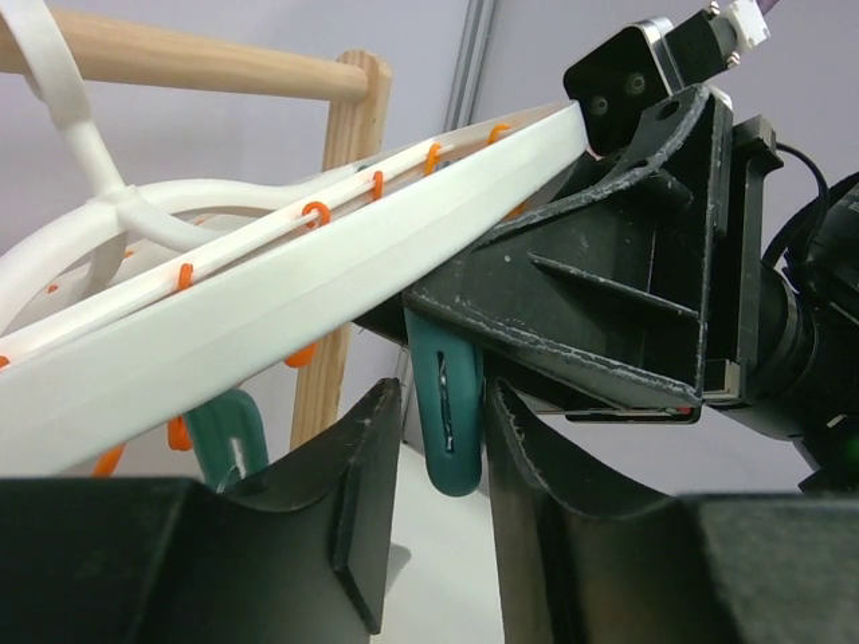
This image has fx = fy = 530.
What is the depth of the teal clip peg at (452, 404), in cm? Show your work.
Physical span ≈ 4.2 cm
Endpoints: (442, 329), (465, 494)
Apparent span = √((465 − 442)² + (494 − 329)²) = 167 px
Distance from the camera = focal length × physical span ÷ apparent span = 530 × 4.2 ÷ 167 = 13.3 cm
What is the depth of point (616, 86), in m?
0.206
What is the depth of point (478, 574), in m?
0.702
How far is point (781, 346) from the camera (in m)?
0.181
